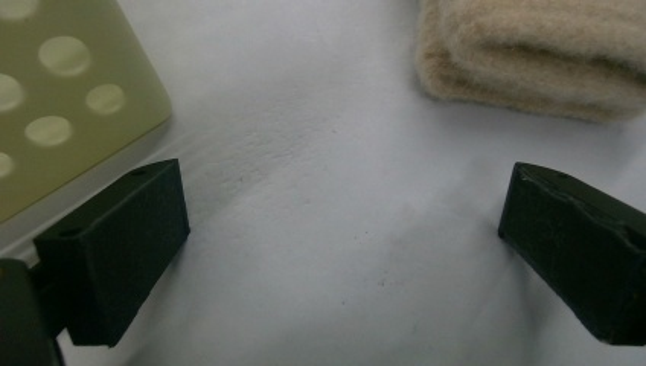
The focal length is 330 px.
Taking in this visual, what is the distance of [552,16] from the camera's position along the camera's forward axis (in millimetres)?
88

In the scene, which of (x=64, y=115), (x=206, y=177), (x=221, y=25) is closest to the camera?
(x=64, y=115)

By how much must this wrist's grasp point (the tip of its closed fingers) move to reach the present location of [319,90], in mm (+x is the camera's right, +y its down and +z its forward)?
(-11, -35, 6)

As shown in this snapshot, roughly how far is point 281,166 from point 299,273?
3.4cm

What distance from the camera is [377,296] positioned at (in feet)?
0.296

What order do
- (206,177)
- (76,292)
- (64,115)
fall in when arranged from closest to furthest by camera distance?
(76,292) < (64,115) < (206,177)

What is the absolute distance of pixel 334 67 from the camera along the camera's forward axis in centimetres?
12.2

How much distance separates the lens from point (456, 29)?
0.316 feet

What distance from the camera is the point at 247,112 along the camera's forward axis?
4.47 inches

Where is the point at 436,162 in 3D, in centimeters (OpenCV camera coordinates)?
(3.7, -0.7, 10.7)

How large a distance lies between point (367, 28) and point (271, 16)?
0.039m

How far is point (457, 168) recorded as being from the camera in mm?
107

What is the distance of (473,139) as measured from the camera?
0.111m

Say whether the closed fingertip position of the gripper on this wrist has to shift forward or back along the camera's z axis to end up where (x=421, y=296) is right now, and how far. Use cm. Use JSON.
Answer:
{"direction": "back", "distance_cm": 2.1}

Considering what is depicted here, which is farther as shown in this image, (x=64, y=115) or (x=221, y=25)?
(x=221, y=25)

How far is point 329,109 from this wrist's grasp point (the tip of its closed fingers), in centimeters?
2.9

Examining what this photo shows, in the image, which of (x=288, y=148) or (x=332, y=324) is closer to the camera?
(x=332, y=324)

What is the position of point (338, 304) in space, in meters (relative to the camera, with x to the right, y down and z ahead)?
(0.004, 0.033, 0.089)

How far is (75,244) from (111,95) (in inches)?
1.96

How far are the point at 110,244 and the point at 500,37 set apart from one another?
0.107 metres

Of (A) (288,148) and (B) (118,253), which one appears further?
(A) (288,148)

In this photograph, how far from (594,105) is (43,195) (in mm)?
173

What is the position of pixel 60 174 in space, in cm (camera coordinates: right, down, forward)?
(-7.6, -0.3, 9.4)

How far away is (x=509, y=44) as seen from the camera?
0.307 ft

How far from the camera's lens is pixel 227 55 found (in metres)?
0.123

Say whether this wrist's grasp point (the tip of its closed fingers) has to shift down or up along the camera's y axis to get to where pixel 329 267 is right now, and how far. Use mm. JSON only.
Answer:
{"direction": "down", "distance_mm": 22}

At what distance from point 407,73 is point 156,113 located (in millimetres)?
87
